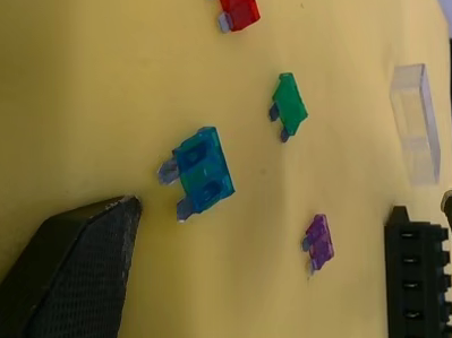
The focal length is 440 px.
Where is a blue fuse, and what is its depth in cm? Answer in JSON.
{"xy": [201, 170], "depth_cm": 10.7}
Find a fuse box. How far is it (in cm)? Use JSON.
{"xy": [420, 302], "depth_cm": 25.6}
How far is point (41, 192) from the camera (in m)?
0.076
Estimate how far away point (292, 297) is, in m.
0.156
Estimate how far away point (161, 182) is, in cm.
10.1
